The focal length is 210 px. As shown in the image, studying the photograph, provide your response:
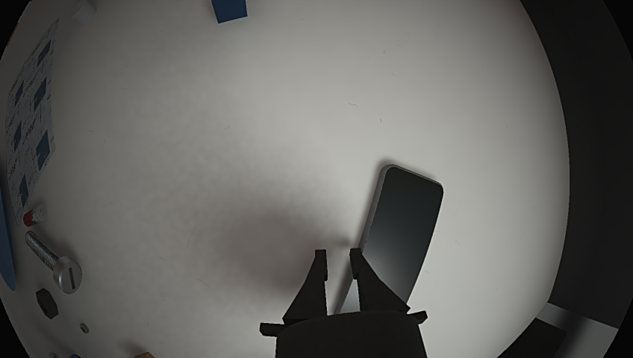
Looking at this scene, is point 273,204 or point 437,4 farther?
point 437,4

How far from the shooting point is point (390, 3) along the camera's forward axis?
16.6 cm

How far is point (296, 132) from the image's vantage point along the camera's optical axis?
0.15 m

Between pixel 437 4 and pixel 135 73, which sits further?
pixel 437 4

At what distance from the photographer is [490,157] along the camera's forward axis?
7.55 inches

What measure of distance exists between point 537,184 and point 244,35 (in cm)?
48.7

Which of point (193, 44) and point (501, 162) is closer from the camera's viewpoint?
point (193, 44)

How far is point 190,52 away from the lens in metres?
0.13

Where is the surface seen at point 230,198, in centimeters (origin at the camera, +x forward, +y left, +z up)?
(14.0, 6.1, -1.3)

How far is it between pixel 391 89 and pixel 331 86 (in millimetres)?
55

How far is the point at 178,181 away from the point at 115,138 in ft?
0.26

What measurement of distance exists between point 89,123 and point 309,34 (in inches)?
8.79

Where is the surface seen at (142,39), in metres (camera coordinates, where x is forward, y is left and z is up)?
(0.119, 0.166, 0.132)

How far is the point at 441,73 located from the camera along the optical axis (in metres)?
0.18

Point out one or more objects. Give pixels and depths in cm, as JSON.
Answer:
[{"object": "phone", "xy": [396, 233], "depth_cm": 15.5}]

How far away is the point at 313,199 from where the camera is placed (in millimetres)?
151

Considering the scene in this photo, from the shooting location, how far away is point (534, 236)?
0.760 ft

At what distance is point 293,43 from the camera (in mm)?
147
